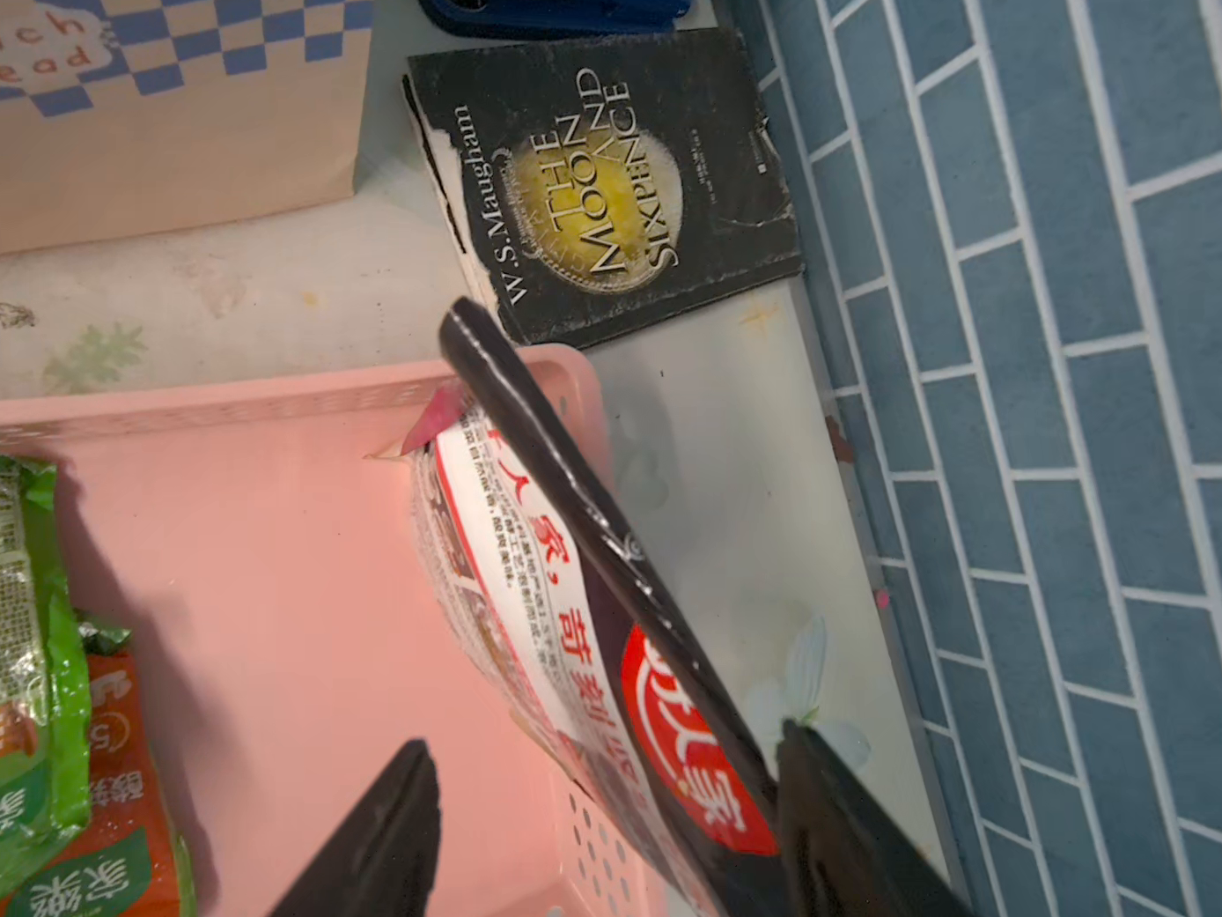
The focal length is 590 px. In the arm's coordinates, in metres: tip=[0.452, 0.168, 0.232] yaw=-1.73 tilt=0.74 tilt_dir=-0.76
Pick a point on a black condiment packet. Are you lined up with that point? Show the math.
Black condiment packet: pixel (564, 595)
Spot straight below the gripper: (490, 668)
Gap right in the image ≈ 0.003 m
Gap up in the image ≈ 0.022 m
Image right, in the arm's axes = (cos(yaw), sin(yaw)) = (cos(-1.73), sin(-1.73)) = (-0.159, -0.987)
Image up, in the arm's axes = (-sin(yaw), cos(yaw)) = (0.987, -0.159)
Move = gap right × image right + gap up × image up = 0.003 × (-0.159, -0.987) + 0.022 × (0.987, -0.159) = (0.021, -0.006) m
Target = tip + move = (0.452, 0.168) + (0.021, -0.006) = (0.473, 0.162) m
Length of the move = √(0.021² + (-0.006)²) = 0.022 m
Lined up (within 0.02 m)? 0.022 ≥ 0.02, so no
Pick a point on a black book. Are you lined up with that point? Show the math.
Black book: pixel (610, 184)
Spot straight below the gripper: (490, 668)
Gap right in the image ≈ 0.108 m
Gap up in the image ≈ 0.208 m
Image right, in the arm's axes = (cos(yaw), sin(yaw)) = (cos(-1.73), sin(-1.73)) = (-0.159, -0.987)
Image up, in the arm's axes = (-sin(yaw), cos(yaw)) = (0.987, -0.159)
Move = gap right × image right + gap up × image up = 0.108 × (-0.159, -0.987) + 0.208 × (0.987, -0.159) = (0.188, -0.140) m
Target = tip + move = (0.452, 0.168) + (0.188, -0.140) = (0.640, 0.028) m
Length of the move = √(0.188² + (-0.140)²) = 0.234 m
Lined up (within 0.02 m)? 0.234 ≥ 0.02, so no
